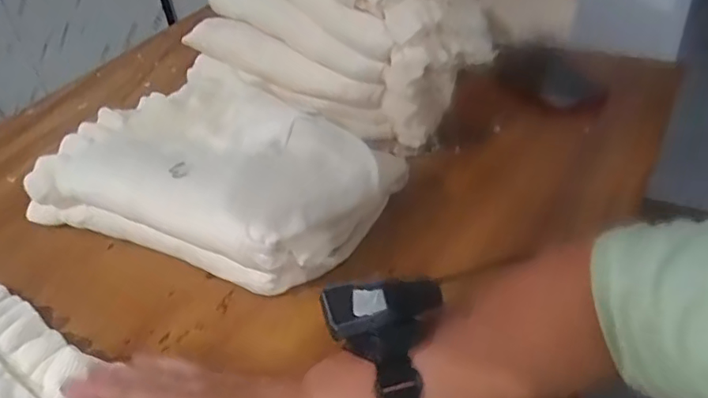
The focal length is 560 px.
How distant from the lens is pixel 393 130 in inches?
23.63

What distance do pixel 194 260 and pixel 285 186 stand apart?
0.11 m

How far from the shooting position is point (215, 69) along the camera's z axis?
62.9cm

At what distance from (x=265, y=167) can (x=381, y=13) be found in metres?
0.18

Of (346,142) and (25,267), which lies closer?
(346,142)

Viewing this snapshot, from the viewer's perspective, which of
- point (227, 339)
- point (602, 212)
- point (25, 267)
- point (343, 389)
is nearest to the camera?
point (343, 389)

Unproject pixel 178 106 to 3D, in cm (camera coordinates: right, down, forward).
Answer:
(-18.0, -9.6, 58.1)

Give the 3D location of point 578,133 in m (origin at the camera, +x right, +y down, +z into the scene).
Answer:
(0.248, -0.073, 0.622)

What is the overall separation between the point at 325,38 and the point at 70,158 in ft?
0.90

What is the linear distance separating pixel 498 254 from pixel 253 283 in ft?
0.95

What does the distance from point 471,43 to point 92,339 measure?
1.433 feet

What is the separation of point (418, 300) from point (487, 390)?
67mm

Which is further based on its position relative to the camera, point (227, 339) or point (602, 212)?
point (602, 212)

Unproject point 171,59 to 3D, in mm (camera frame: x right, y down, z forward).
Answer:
(-251, -192, 778)

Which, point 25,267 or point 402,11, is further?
point 25,267

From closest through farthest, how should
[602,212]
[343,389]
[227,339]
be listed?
[343,389] → [227,339] → [602,212]

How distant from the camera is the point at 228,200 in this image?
1.465ft

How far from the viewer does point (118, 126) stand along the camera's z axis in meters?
0.56

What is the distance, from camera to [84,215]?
54.6cm

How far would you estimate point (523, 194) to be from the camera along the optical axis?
0.61 metres

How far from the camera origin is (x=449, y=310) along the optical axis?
1.078 ft

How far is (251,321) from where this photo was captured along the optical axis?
0.47m

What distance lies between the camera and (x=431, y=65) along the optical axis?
0.54m
